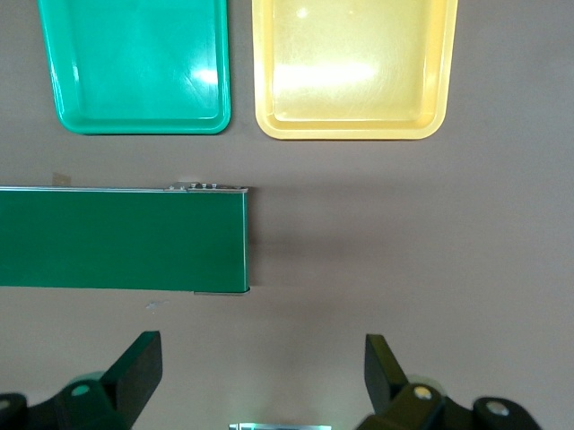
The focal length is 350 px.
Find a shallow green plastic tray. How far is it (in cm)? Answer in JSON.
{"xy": [138, 66], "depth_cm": 49.9}
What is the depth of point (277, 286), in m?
0.586
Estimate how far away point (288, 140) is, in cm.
52.1
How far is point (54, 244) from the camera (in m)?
0.499
